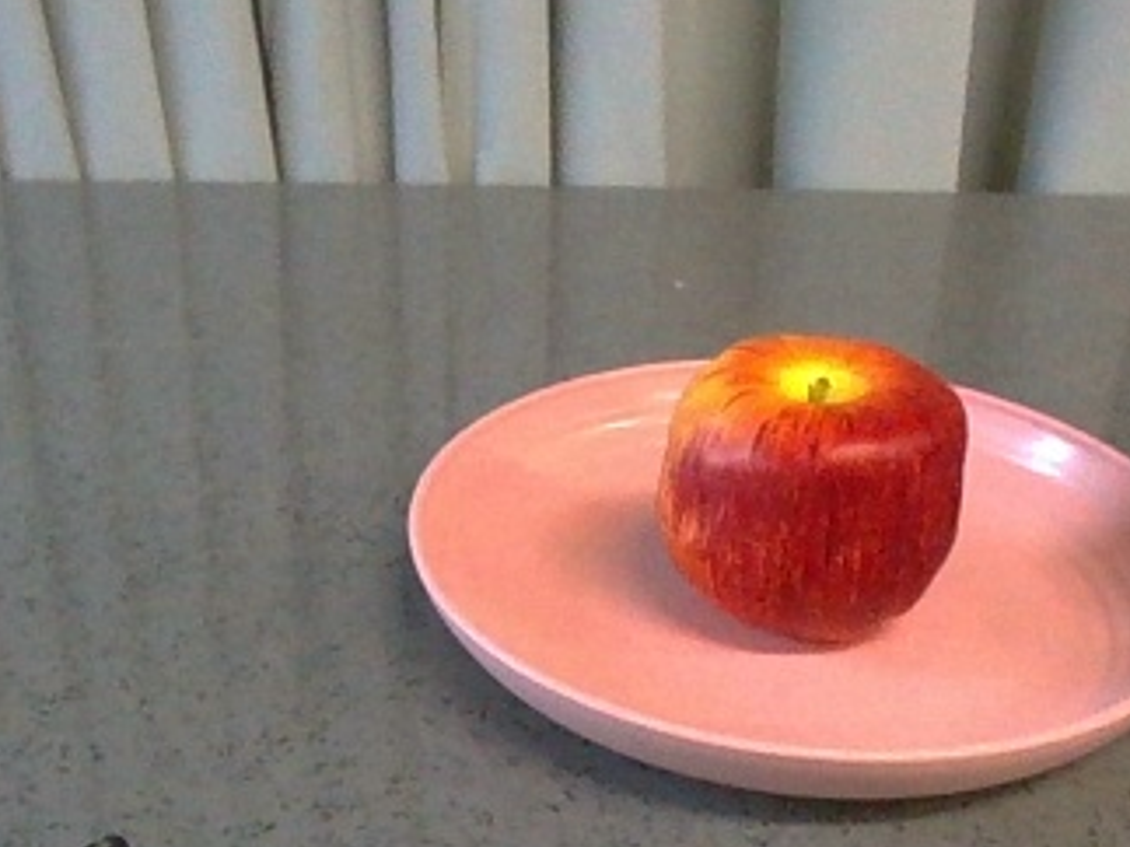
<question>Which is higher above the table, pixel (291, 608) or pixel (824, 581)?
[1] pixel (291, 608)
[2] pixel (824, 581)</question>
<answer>[2] pixel (824, 581)</answer>
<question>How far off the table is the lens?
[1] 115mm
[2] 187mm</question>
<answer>[2] 187mm</answer>
